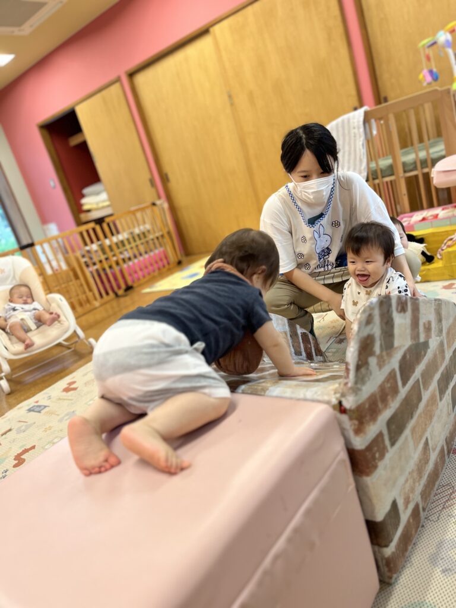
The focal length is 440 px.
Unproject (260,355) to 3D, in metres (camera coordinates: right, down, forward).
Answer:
(0.08, 0.13, 1.11)

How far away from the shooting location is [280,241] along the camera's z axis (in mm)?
1711

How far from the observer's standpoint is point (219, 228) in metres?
5.09

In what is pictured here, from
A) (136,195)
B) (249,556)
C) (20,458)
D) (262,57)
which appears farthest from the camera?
(136,195)

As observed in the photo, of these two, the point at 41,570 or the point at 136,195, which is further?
the point at 136,195

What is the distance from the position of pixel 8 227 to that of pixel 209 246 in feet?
11.6

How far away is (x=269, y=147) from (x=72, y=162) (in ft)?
11.4

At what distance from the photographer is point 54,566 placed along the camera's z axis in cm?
65

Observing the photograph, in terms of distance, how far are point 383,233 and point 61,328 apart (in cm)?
226

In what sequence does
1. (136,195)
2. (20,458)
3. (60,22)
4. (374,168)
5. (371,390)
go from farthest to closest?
1. (136,195)
2. (60,22)
3. (374,168)
4. (20,458)
5. (371,390)

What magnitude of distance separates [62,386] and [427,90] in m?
2.80

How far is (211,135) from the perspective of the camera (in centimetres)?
470

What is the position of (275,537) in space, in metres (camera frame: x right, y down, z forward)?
(0.07, 0.34, 0.65)

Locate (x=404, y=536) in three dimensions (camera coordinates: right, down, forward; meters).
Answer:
(0.37, 0.48, 0.92)

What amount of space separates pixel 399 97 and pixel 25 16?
3.55m

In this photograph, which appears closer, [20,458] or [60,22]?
[20,458]

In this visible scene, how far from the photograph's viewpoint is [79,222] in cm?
648

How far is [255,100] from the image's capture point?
4.20 m

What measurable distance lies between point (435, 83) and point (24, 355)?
11.6 feet

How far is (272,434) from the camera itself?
0.75 meters

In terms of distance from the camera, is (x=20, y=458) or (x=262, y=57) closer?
(x=20, y=458)

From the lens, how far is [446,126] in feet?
8.93

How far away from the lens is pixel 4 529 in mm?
786
